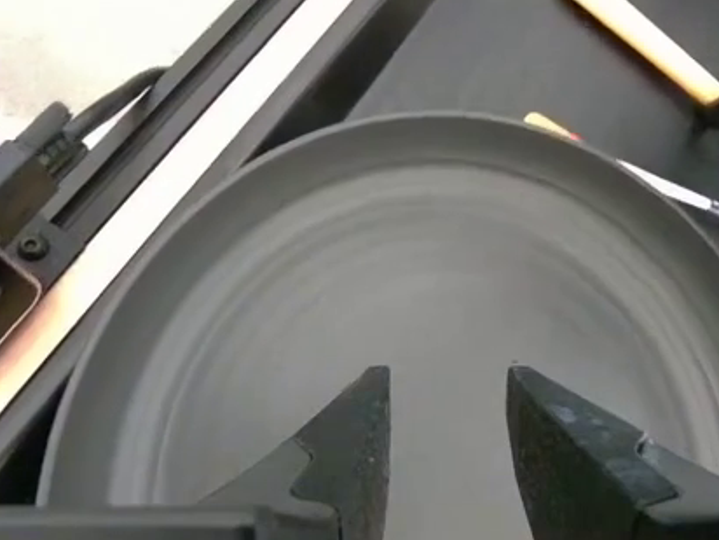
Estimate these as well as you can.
For my depth test, please say which of pixel (x=541, y=79) and pixel (x=86, y=290) is the farther object.
=> pixel (x=541, y=79)
Tell me the distance from the camera to the plate @ (x=424, y=287).
=> approximately 21.0 centimeters
Report the point-to-point distance between the plate @ (x=424, y=287) and pixel (x=609, y=189).
=> approximately 8.3 centimeters
Pixel (x=159, y=416) — depth?
=> approximately 16.7 centimeters
